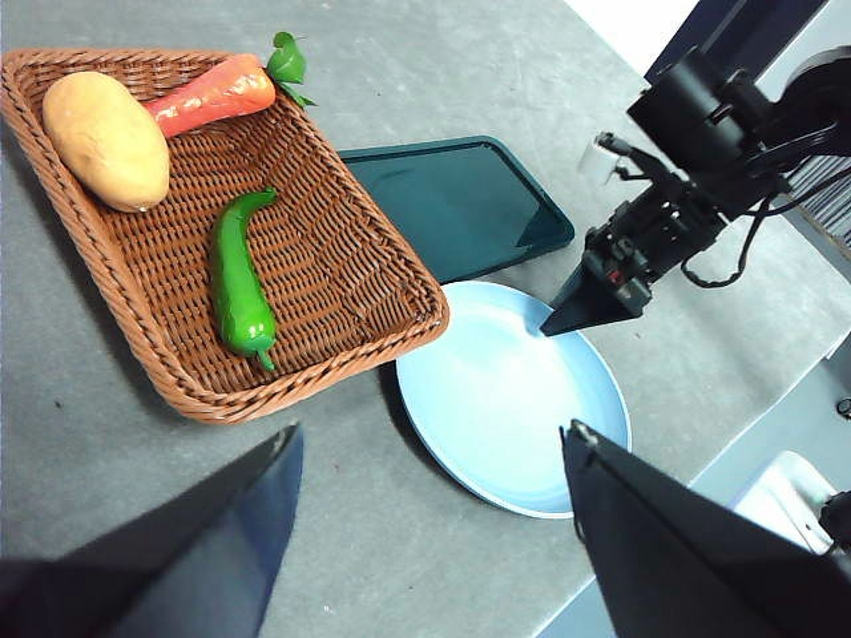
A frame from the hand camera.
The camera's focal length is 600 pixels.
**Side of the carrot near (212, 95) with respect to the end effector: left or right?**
left

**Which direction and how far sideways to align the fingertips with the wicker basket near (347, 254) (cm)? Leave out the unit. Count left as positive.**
+6.4

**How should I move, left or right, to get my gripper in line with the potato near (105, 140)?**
left

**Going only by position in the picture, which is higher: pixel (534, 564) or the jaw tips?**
the jaw tips

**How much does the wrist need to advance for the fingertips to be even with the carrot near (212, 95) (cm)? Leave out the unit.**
35.2

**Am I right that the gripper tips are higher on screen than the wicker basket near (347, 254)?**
no

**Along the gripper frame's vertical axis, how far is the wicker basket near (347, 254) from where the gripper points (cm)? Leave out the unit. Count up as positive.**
-3.8

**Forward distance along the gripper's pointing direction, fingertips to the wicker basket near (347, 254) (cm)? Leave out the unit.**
31.4

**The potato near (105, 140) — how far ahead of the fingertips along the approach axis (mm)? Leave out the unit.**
259

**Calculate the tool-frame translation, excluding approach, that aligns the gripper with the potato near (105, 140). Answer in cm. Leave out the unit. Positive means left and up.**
+19.5, +4.6

